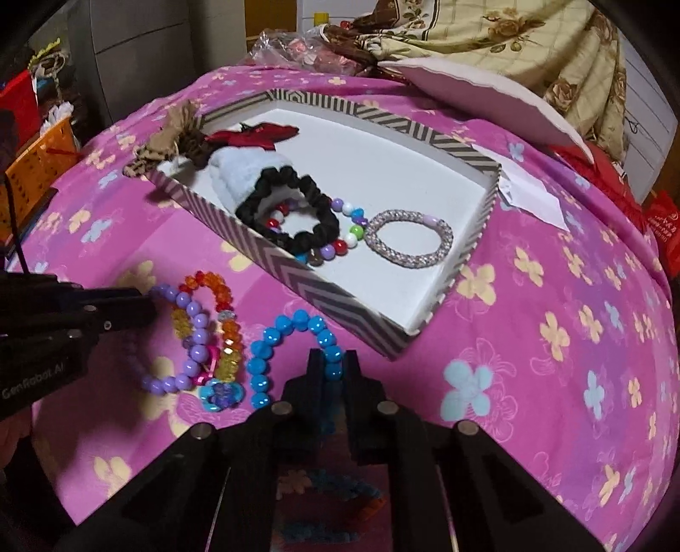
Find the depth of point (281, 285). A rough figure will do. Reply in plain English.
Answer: Around 156 millimetres.
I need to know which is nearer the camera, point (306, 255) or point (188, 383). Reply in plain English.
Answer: Point (188, 383) is closest.
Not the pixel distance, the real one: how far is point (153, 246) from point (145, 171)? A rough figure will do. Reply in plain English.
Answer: approx 69 millimetres
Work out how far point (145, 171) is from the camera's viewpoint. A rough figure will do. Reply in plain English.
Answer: Point (145, 171) sits about 165 millimetres away.
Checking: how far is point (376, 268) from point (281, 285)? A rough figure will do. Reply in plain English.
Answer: Close to 60 millimetres.
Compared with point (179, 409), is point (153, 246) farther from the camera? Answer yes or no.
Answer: Yes
